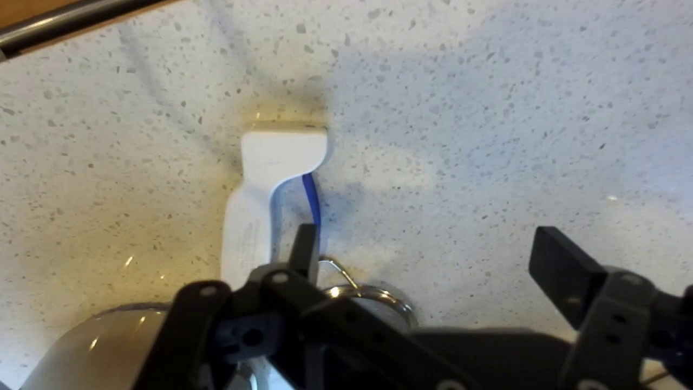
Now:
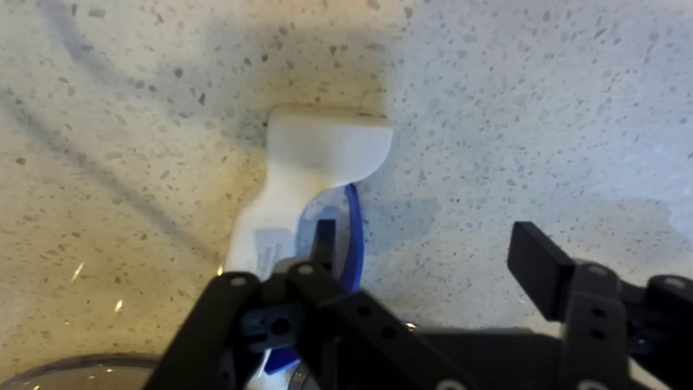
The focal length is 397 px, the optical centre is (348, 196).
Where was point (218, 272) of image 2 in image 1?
[223, 242]
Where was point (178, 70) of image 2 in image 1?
[183, 102]
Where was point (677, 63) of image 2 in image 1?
[567, 72]
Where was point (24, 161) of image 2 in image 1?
[93, 166]
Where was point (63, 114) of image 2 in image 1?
[115, 134]
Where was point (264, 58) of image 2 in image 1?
[238, 91]
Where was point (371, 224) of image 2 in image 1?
[331, 207]
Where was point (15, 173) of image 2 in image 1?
[88, 173]
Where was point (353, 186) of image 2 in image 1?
[310, 178]
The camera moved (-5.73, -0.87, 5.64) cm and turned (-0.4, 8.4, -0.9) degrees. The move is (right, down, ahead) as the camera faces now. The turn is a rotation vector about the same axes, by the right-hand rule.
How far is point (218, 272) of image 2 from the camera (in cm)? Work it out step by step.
In image 1: (223, 242)
Lens distortion: small
Corrected for the turn = (223, 242) rotated by (0.4, -8.4, 0.9) degrees = (155, 239)
Shift in x = 155 - 218 = -63 px
Pixels from centre = 155 - 348 = -193 px
Depth = (focal length · move right - pixels from centre · move ahead) / shift = (397 · (-5.73) - (-193) · 5.64) / (-63) = (-2274.81 - (-1088.52)) / (-63) = -1186.29 / (-63) = 18.8 cm
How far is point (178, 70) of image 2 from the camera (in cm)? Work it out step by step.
In image 1: (183, 102)
Lens distortion: small
Corrected for the turn = (183, 102) rotated by (0.4, -8.4, 0.9) degrees = (111, 88)
Shift in x = 111 - 178 = -67 px
Pixels from centre = 111 - 348 = -237 px
Depth = (focal length · move right - pixels from centre · move ahead) / shift = (397 · (-5.73) - (-237) · 5.64) / (-67) = (-2274.81 - (-1336.68)) / (-67) = -938.13 / (-67) = 14.0 cm
